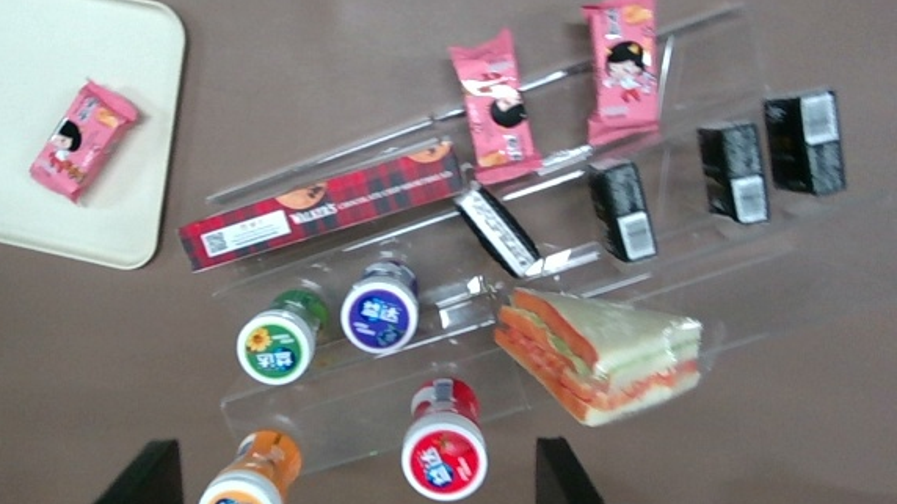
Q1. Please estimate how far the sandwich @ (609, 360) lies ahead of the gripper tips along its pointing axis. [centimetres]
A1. The sandwich @ (609, 360) is 18.9 centimetres ahead.

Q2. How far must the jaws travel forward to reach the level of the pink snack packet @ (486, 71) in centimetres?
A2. I'd say 37.4 centimetres.

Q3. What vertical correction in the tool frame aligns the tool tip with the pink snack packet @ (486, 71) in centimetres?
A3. Nudge it 14.5 centimetres up.

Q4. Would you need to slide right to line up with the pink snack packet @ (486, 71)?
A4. Yes.

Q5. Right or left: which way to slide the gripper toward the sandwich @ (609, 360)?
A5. It's right for the sandwich @ (609, 360).

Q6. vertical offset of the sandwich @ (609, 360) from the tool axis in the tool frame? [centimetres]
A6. Move the gripper 4.3 centimetres down.

